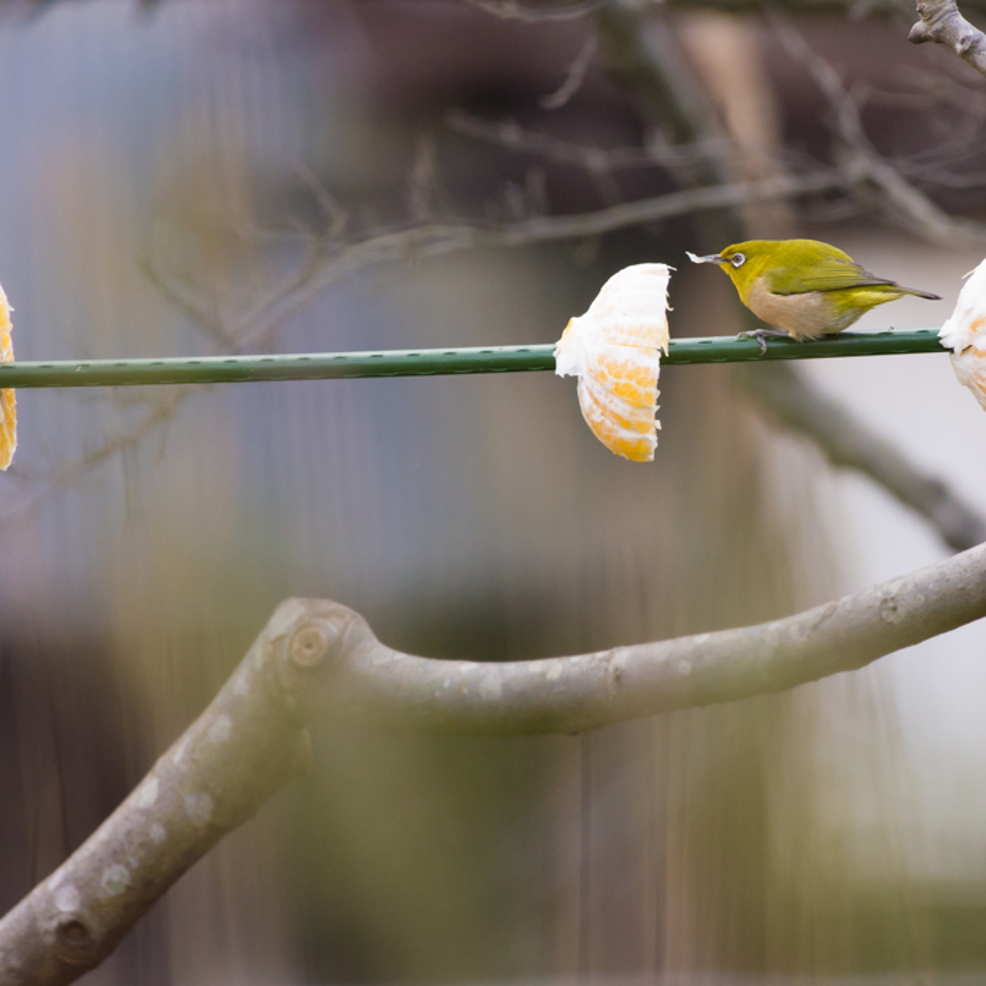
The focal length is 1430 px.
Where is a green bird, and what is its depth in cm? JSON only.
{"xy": [801, 288], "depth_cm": 61.6}
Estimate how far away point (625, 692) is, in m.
0.723
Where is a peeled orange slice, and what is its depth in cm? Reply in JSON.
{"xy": [620, 360], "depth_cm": 51.9}
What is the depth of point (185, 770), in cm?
83.8
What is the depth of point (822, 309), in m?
0.611
